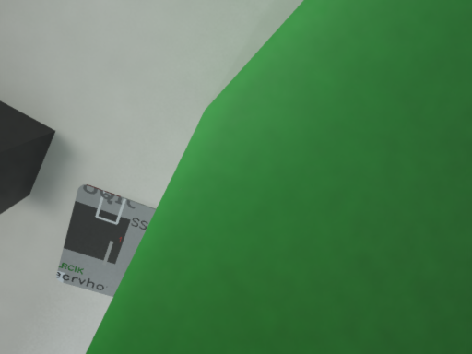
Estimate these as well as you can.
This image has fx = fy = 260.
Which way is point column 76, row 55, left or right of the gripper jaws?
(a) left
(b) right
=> a
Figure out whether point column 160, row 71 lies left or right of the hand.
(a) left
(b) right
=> a
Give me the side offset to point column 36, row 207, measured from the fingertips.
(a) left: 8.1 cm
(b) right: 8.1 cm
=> a
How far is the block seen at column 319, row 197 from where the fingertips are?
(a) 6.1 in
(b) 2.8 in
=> b
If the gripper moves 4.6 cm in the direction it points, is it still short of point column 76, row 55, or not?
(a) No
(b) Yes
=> a
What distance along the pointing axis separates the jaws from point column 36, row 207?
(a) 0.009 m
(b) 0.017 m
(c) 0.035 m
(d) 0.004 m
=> c
